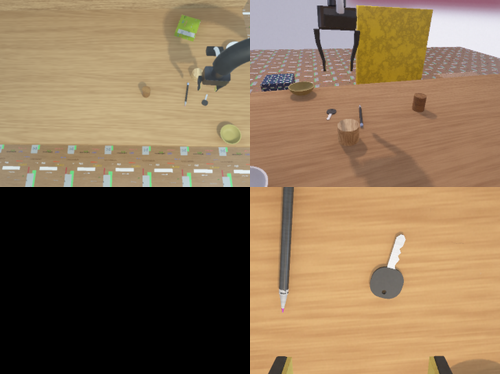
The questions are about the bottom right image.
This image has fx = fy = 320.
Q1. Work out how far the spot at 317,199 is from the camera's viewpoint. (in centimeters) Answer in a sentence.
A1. From the lens, the spot at 317,199 is about 24.4 cm away.

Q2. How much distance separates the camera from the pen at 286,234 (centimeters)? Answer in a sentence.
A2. The range from the camera to the pen at 286,234 is 24.5 cm.

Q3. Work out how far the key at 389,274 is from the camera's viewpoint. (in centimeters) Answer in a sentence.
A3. The camera sees the key at 389,274 at a depth of 26.7 cm.

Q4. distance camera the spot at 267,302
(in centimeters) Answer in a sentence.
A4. Relative to the camera, the spot at 267,302 sits at a depth of 27.3 cm.

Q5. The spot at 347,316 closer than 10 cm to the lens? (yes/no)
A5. No

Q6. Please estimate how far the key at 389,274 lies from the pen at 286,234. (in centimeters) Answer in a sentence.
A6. A string stretched from the key at 389,274 to the pen at 286,234 would measure 9.0 cm.

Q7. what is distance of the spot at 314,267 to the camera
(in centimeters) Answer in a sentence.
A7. The scene depth at the spot at 314,267 is 26.4 cm.

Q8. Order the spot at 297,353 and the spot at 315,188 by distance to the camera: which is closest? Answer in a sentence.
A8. When the spot at 297,353 and the spot at 315,188 are compared by distance to the camera, the closer is the spot at 315,188.

